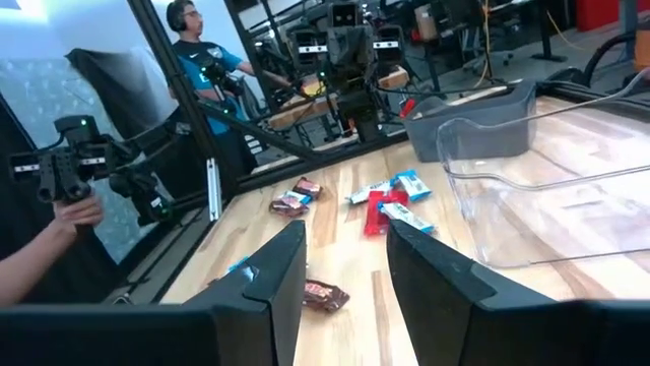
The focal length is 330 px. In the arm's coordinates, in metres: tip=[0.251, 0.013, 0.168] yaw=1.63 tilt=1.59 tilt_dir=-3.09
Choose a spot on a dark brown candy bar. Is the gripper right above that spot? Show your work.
Dark brown candy bar: at (326, 298)
Spot straight below the gripper: below the picture
Offset right in the picture ≈ -0.065 m
Offset up in the picture ≈ 0.184 m
Picture right, in the arm's axes = (cos(yaw), sin(yaw)) = (cos(1.63), sin(1.63)) = (-0.059, 0.998)
Picture up, in the arm's axes = (-sin(yaw), cos(yaw)) = (-0.998, -0.059)
Move = offset right × picture right + offset up × picture up = -0.065 × (-0.059, 0.998) + 0.184 × (-0.998, -0.059) = (-0.180, -0.076) m
New position = tip + move = (0.251, 0.013) + (-0.180, -0.076) = (0.071, -0.063) m
Distance to move = √((-0.180)² + (-0.076)²) = 0.195 m
Lined up (within 0.02 m)? 0.195 ≥ 0.02, so no
